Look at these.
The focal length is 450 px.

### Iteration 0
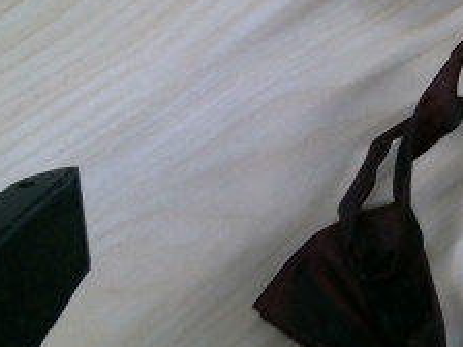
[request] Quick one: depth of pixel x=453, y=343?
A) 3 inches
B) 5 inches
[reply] B

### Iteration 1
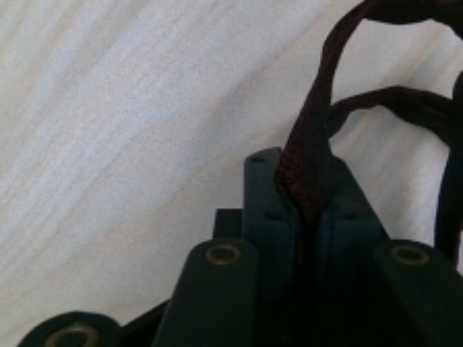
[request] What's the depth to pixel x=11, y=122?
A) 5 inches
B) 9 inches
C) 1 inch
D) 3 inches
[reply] A
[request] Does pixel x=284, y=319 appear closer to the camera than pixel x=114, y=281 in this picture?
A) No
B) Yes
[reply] B
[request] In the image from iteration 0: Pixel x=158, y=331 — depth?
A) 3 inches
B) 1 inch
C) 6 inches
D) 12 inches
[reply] C
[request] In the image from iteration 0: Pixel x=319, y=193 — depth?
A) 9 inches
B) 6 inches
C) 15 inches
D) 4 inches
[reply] B
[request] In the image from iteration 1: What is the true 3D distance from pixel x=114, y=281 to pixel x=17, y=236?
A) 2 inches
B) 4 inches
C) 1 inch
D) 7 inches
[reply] C
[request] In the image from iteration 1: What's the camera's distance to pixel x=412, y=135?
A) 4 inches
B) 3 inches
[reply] A
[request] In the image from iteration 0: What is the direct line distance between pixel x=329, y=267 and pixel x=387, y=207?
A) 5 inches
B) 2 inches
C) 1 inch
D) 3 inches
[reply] C
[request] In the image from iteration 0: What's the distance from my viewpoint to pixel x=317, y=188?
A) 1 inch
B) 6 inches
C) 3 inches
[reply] B
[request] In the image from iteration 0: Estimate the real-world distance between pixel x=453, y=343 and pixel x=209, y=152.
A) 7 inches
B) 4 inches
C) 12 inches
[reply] B
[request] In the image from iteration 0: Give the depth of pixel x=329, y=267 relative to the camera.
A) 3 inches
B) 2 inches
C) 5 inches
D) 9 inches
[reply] C
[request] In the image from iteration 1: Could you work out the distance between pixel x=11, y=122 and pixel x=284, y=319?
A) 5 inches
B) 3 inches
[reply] B
